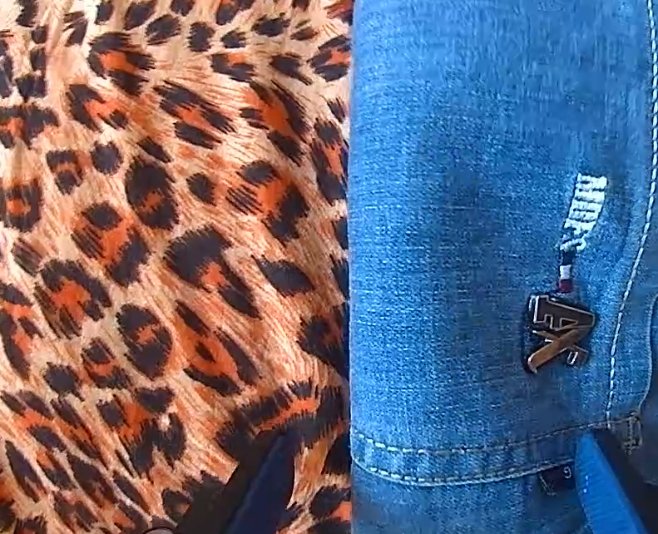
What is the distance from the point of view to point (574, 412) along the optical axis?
0.117m

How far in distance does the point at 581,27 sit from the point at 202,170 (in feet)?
0.367

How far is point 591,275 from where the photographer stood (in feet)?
0.386

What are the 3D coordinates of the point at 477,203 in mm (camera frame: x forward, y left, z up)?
(114, -34, 15)

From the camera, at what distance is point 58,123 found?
14.1 cm

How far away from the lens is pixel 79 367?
0.454 feet

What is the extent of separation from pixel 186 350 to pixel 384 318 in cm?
6.1

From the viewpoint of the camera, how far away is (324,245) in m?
0.150

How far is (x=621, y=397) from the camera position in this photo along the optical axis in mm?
120

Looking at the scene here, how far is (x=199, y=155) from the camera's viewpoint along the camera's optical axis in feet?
0.476

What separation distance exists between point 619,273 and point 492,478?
6.3 cm

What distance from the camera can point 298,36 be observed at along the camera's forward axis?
15.3 cm

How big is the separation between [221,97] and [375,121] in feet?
0.173

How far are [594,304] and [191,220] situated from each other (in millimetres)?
113

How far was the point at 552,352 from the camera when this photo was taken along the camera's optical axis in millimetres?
116

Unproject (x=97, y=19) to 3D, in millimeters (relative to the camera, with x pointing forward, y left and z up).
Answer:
(143, 80, 81)

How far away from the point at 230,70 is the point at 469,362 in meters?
0.110

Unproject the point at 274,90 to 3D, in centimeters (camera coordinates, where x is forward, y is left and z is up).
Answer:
(15.0, 1.8, 5.4)
